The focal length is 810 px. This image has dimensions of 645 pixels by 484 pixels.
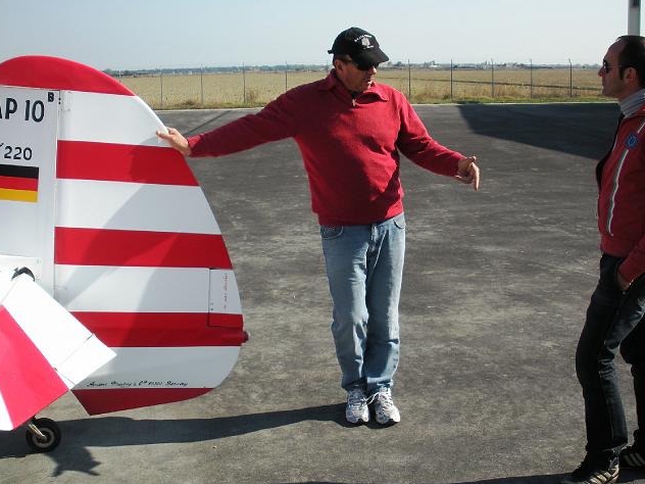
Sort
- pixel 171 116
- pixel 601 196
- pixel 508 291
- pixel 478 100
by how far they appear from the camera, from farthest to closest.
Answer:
pixel 478 100
pixel 171 116
pixel 508 291
pixel 601 196

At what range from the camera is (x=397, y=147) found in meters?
4.01

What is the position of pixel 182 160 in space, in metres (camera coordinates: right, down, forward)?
(-0.58, -0.34, 3.34)

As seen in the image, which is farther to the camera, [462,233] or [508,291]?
[462,233]

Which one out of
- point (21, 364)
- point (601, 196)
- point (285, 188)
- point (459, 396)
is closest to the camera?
point (21, 364)

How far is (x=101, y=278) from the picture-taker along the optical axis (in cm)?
336

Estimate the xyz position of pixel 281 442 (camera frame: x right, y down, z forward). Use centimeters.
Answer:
(-19, 91, 369)

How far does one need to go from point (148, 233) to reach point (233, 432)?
42.5 inches

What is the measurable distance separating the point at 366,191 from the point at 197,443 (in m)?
1.39

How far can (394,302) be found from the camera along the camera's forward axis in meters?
3.96

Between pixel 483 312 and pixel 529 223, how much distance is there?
3263mm

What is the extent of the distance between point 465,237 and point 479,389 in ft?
12.5

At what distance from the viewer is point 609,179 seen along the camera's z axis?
123 inches

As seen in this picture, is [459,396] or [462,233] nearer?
[459,396]

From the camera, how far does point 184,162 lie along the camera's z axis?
3.34 metres

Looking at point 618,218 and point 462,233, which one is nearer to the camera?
point 618,218

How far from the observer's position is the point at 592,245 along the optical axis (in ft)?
24.3

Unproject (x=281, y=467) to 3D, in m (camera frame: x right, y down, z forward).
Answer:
(-0.17, 0.96, 3.46)

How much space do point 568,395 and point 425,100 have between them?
29391 millimetres

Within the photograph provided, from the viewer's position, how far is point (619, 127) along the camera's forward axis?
3.11 meters

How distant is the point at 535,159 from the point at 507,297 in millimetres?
8100

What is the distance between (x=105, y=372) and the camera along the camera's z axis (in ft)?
11.1

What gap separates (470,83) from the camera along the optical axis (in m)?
68.1
